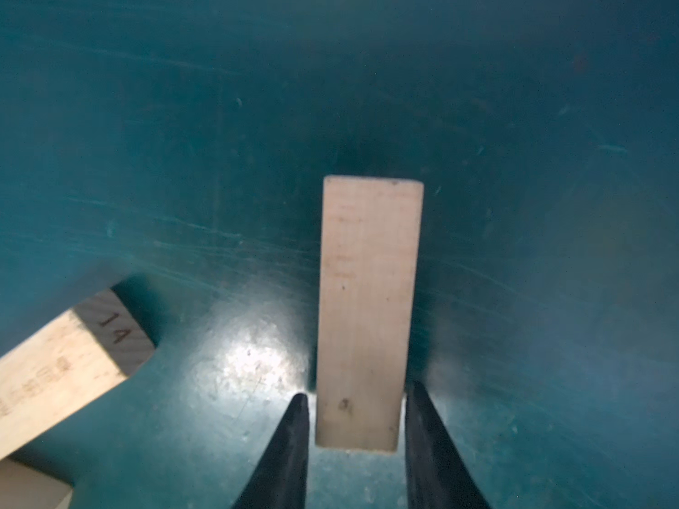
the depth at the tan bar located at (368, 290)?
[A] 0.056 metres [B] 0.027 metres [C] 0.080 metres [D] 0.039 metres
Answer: [C]
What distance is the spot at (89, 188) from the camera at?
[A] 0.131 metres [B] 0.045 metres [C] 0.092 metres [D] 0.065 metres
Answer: [C]
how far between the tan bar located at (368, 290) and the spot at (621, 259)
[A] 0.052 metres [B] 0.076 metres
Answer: [B]
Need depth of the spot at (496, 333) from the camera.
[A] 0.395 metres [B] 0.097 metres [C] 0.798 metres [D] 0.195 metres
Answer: [B]
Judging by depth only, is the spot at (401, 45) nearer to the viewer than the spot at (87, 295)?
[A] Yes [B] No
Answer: [A]
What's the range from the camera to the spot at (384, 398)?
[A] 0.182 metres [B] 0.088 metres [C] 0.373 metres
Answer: [B]
